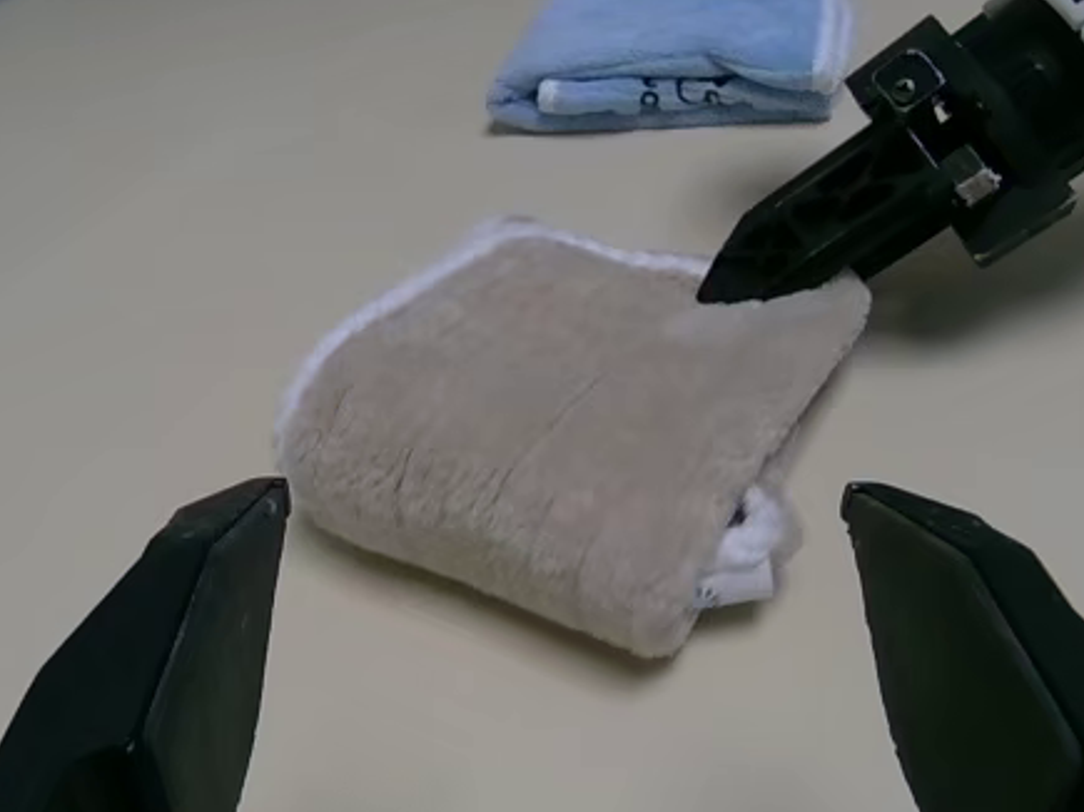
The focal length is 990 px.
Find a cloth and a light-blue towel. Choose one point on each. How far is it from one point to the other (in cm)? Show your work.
Cloth: pixel (537, 427), depth: about 25.2 cm
Light-blue towel: pixel (631, 48), depth: about 45.2 cm
Gap in the image plane: about 18.2 cm
Depth gap = 45.2 - 25.2 = 20.0 cm
Total distance = sqrt(gap in the image plane^2 + depth gap^2) = sqrt(18.2^2 + 20.0^2) = 27.0 cm
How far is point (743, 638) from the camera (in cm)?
23.5
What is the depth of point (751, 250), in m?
0.29
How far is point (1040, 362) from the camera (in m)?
0.29
